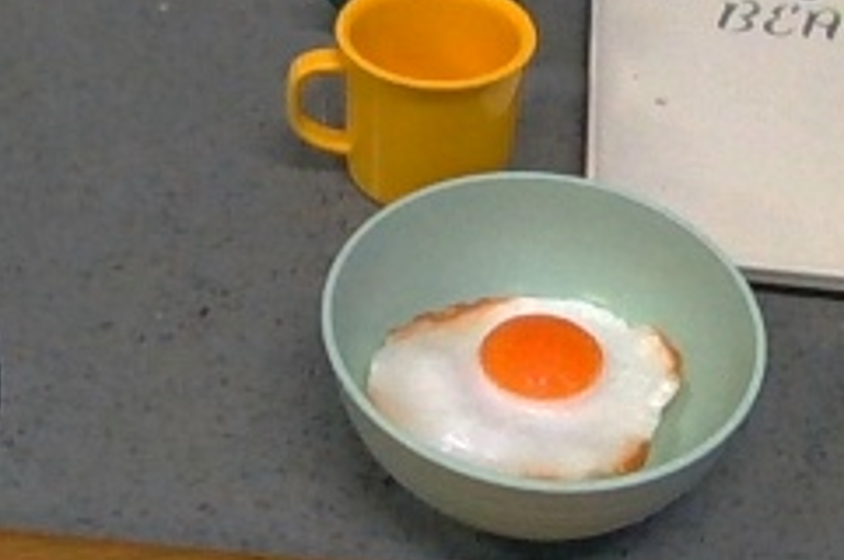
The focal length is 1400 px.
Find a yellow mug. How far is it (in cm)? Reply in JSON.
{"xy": [429, 29], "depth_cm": 57.0}
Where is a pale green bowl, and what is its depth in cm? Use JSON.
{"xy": [499, 232], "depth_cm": 48.3}
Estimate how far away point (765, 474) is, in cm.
45.4
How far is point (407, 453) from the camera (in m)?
0.383
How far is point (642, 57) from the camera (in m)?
0.658
